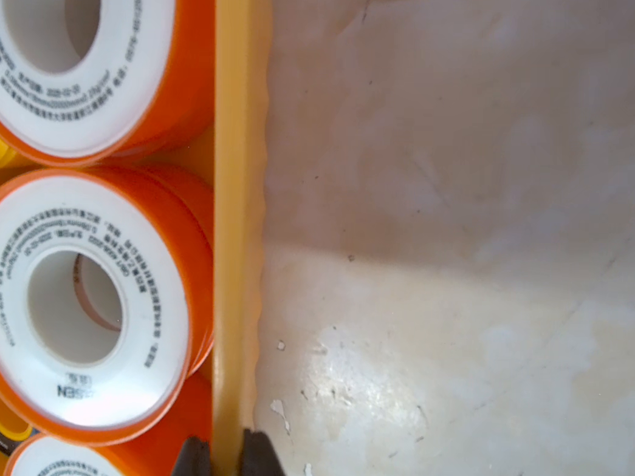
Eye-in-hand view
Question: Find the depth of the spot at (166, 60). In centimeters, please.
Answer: 8.7

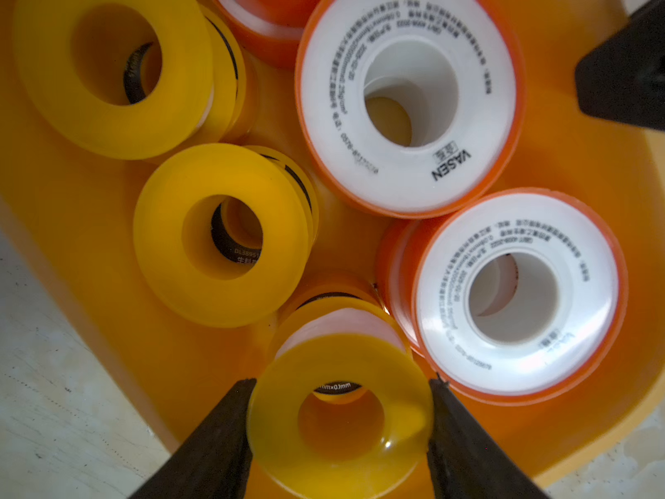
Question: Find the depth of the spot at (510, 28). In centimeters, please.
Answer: 8.1

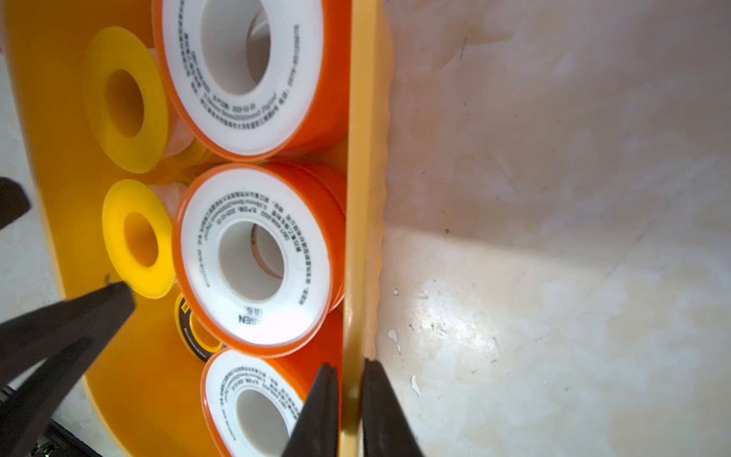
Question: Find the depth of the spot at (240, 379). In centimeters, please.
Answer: 12.7

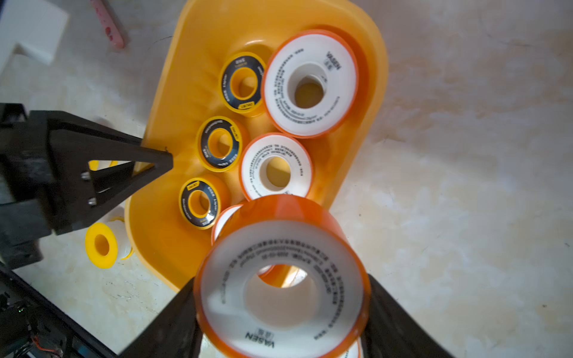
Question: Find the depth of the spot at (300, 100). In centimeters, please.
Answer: 18.4

